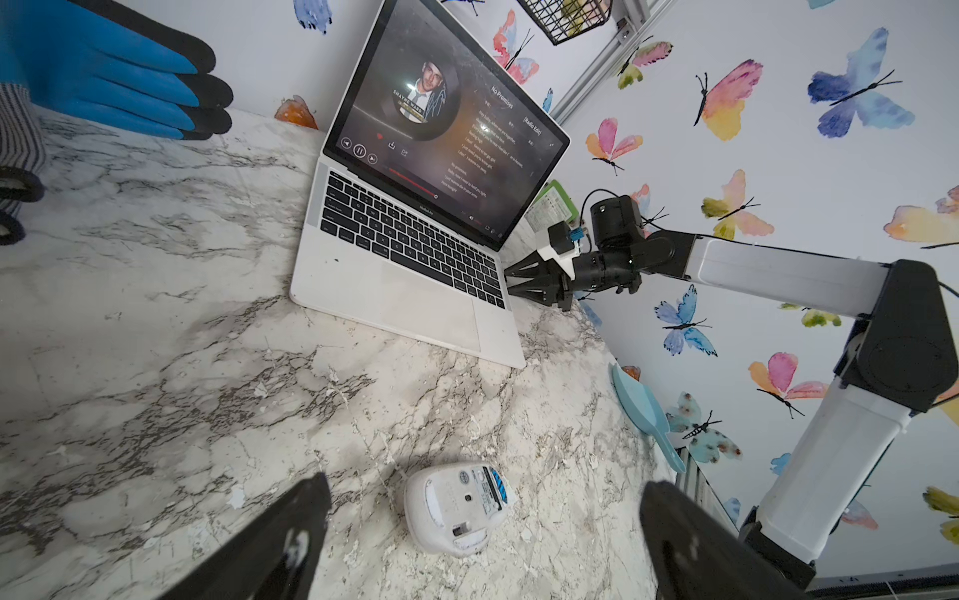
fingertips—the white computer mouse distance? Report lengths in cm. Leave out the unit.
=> 20.3
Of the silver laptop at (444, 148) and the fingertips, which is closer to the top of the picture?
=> the silver laptop at (444, 148)
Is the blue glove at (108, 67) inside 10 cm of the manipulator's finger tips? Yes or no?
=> no
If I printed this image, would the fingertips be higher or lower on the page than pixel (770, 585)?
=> higher
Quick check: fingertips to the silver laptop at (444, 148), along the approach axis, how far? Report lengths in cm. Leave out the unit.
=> 43.3
